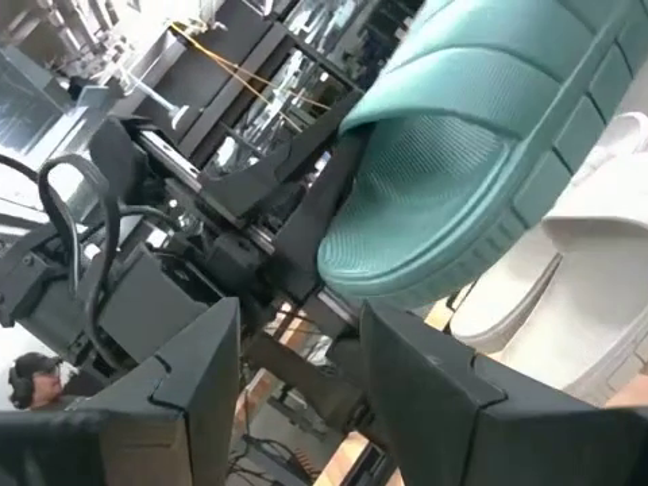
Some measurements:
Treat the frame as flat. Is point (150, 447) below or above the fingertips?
Point (150, 447) appears below the fingertips in the frame.

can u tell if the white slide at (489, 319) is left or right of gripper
It's right for the white slide at (489, 319).

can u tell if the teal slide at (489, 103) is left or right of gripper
It's right for the teal slide at (489, 103).

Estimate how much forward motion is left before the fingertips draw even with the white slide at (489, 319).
23.9 centimetres.

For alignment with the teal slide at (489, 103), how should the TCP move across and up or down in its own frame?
It's 5.6 centimetres right and 4.8 centimetres up in the gripper's frame.

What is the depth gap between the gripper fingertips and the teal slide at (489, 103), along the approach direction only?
4.3 centimetres ahead.

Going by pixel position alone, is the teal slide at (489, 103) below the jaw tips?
No.

